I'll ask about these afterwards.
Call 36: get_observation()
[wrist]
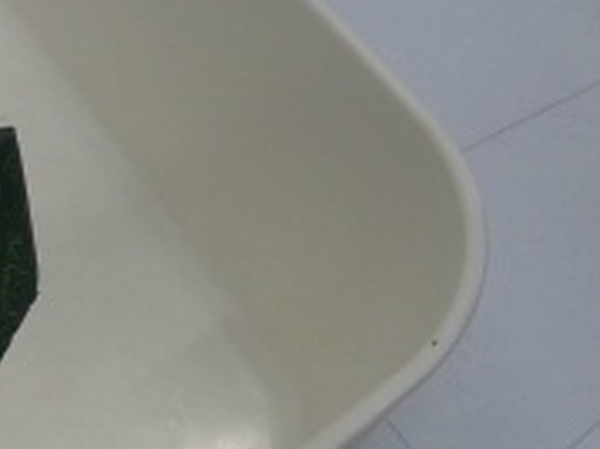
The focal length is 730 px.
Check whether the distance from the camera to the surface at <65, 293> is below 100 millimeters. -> No
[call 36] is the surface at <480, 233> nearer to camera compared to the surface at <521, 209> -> Yes
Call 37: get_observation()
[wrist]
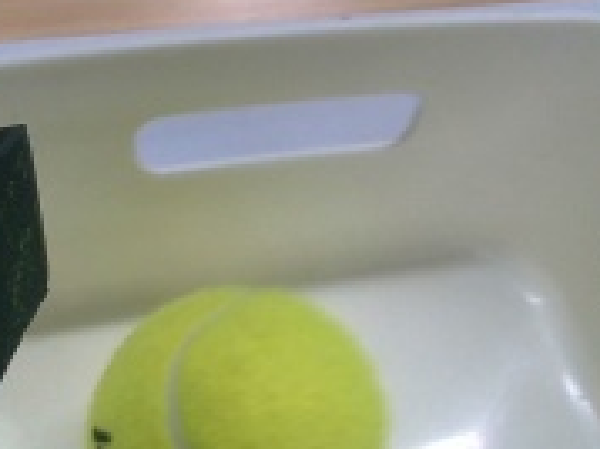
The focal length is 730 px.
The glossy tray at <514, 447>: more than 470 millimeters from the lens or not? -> No
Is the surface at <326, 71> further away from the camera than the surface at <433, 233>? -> No
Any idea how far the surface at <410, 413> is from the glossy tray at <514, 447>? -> The Euclidean distance from the surface at <410, 413> to the glossy tray at <514, 447> measures 31 millimeters.
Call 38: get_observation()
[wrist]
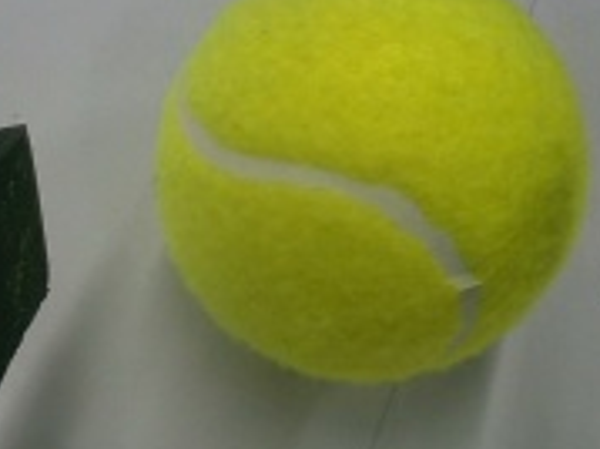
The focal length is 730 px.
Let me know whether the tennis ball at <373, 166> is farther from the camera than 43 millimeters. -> Yes
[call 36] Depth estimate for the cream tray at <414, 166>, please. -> The camera sees the cream tray at <414, 166> at a depth of 118 millimeters.
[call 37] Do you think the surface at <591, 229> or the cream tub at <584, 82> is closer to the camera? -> Depth-wise, of the surface at <591, 229> and the cream tub at <584, 82>, the nearer is the cream tub at <584, 82>.
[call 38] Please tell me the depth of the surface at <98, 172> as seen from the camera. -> The camera sees the surface at <98, 172> at a depth of 144 millimeters.
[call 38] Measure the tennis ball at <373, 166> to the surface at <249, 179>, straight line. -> The tennis ball at <373, 166> and the surface at <249, 179> sit about 16 millimeters from each other.
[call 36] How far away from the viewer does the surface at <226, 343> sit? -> Relative to the camera, the surface at <226, 343> sits at a depth of 189 millimeters.
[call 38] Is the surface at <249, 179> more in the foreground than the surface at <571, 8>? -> Yes
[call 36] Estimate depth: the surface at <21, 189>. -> The camera sees the surface at <21, 189> at a depth of 95 millimeters.
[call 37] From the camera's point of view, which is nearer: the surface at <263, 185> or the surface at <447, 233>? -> When the surface at <263, 185> and the surface at <447, 233> are compared by distance to the camera, the closer is the surface at <263, 185>.
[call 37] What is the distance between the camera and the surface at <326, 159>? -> Looking through the camera, the surface at <326, 159> is about 189 millimeters away.
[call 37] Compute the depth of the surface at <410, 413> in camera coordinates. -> The camera sees the surface at <410, 413> at a depth of 209 millimeters.
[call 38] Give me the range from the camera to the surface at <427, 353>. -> The distance from the camera to the surface at <427, 353> is 100 millimeters.
